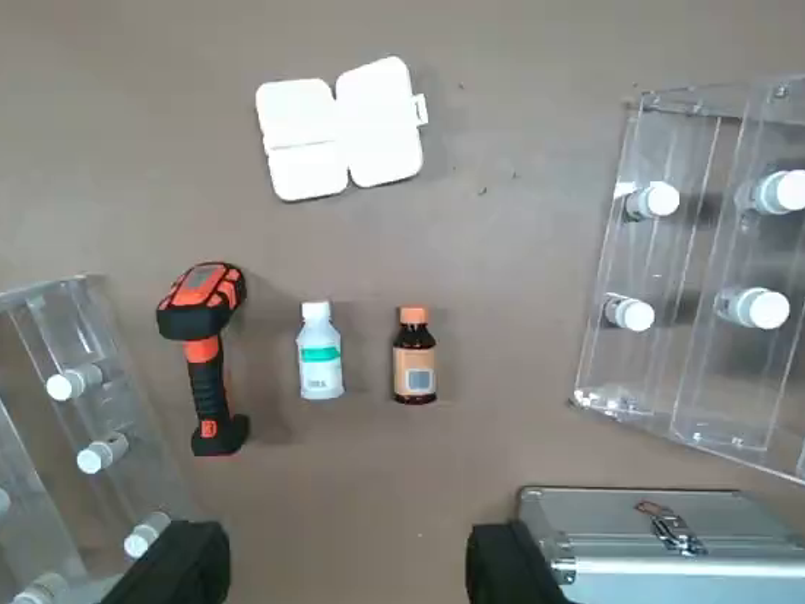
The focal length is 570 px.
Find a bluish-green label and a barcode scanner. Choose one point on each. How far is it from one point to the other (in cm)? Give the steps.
Bluish-green label: pixel (317, 354), depth ≈ 57.5 cm
Barcode scanner: pixel (203, 299), depth ≈ 52.7 cm
Offset in the image plane ≈ 11.3 cm
Depth offset = 57.5 - 52.7 = 4.8 cm
Total distance = sqrt(offset in the image plane^2 + depth offset^2) = sqrt(11.3^2 + 4.8^2) = 12.3 cm
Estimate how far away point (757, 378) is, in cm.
58.5
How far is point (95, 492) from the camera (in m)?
0.672
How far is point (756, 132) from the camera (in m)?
0.537
